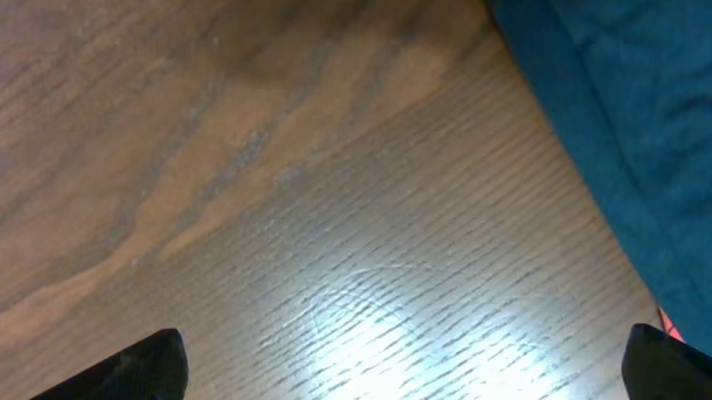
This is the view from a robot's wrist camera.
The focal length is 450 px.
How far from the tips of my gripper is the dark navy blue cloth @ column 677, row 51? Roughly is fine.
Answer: approximately 6 inches
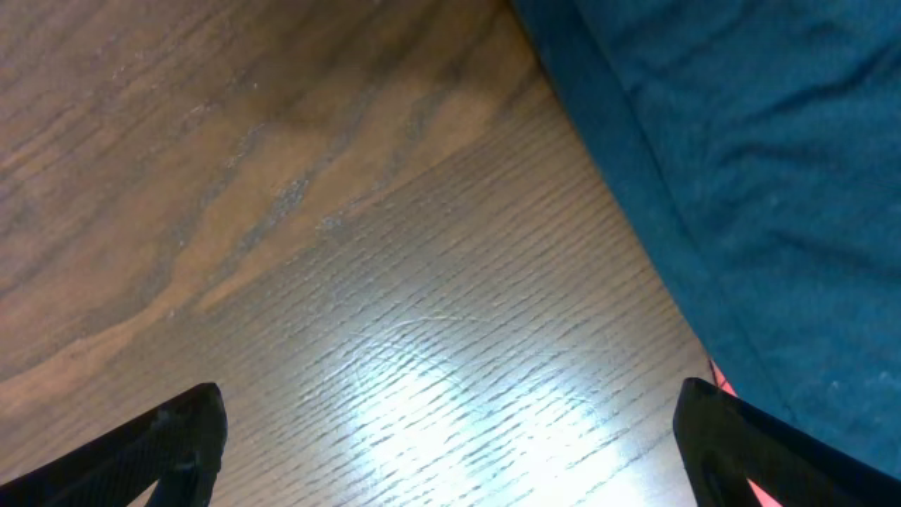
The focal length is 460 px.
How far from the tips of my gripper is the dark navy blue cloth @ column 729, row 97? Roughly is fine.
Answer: approximately 6 inches
